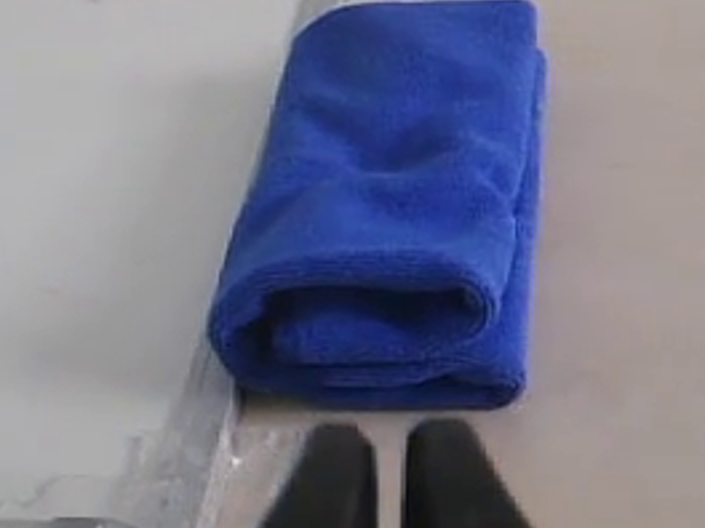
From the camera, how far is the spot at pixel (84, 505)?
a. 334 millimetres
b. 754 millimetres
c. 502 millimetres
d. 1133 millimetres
a
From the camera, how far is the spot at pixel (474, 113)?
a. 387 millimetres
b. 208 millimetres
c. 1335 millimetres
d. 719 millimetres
a
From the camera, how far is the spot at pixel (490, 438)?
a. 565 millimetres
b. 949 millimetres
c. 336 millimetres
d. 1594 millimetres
c
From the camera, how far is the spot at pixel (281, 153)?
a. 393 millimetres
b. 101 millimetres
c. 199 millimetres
a
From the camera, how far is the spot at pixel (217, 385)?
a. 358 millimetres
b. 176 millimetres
a
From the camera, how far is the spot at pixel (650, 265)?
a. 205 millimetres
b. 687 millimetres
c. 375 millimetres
c
